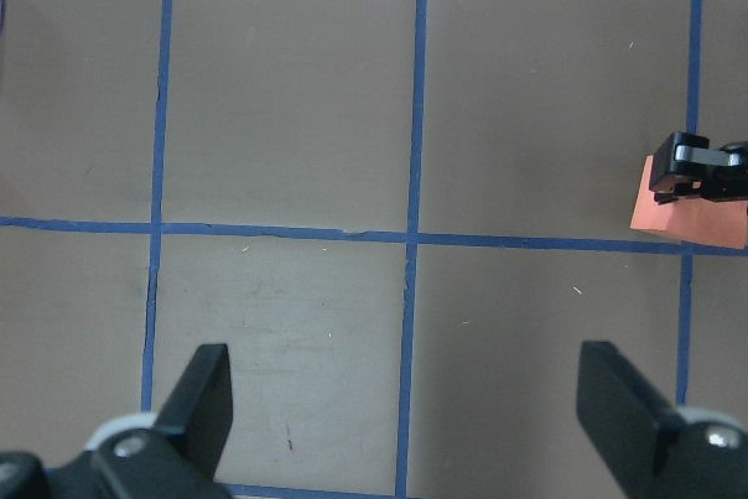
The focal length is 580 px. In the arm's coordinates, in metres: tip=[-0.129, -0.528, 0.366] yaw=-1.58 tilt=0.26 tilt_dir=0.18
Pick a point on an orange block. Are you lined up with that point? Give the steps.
Orange block: pixel (696, 221)
Spot straight below the gripper: (405, 278)
Gap right in the image ≈ 0.223 m
Gap up in the image ≈ 0.045 m
Image right, in the arm's axes = (cos(yaw), sin(yaw)) = (cos(-1.58), sin(-1.58)) = (-0.009, -1.000)
Image up, in the arm's axes = (-sin(yaw), cos(yaw)) = (1.000, -0.009)
Move = gap right × image right + gap up × image up = 0.223 × (-0.009, -1.000) + 0.045 × (1.000, -0.009) = (0.043, -0.223) m
New position = tip + move = (-0.129, -0.528) + (0.043, -0.223) = (-0.086, -0.751) m
Length of the move = √(0.043² + (-0.223)²) = 0.227 m
Lined up (within 0.02 m)? 0.227 ≥ 0.02, so no
